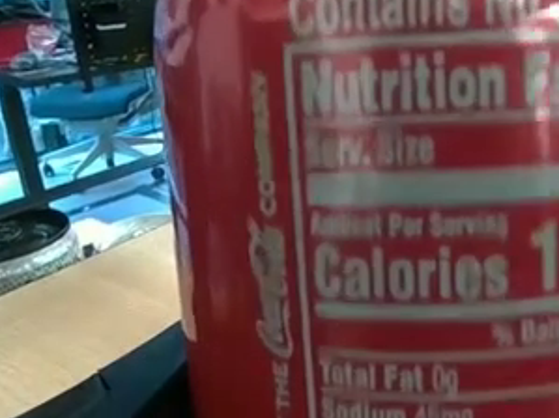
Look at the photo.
Camera-to-pixel (217, 273) range?

approximately 0.066 metres

Give me the depth of pixel (133, 404).

approximately 0.070 metres

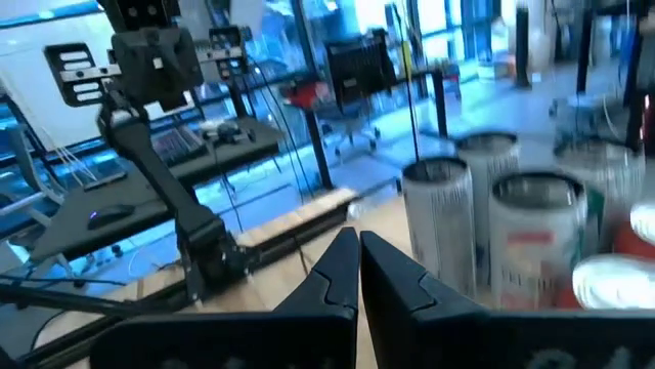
Camera-to-pixel (603, 118) range?

approximately 2.837 metres

Give me the depth of pixel (598, 147).

approximately 0.246 metres

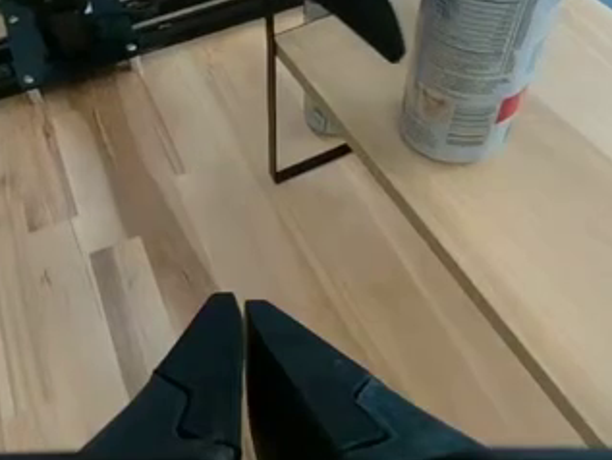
Camera-to-pixel (91, 410) range?

approximately 0.413 metres

Give me the depth of pixel (558, 134).

approximately 0.367 metres

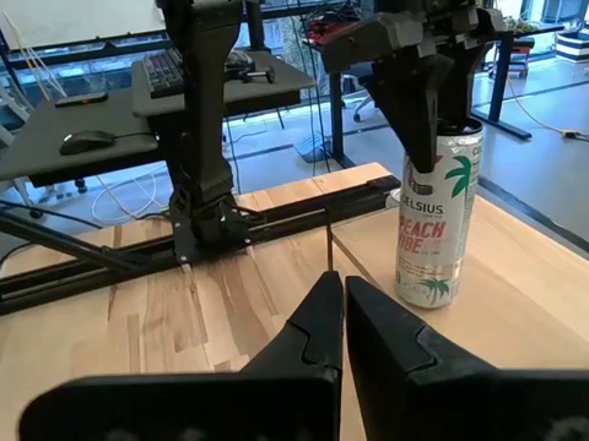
Camera-to-pixel (25, 342) range?

approximately 0.568 metres

Give me the depth of pixel (412, 273).

approximately 0.343 metres

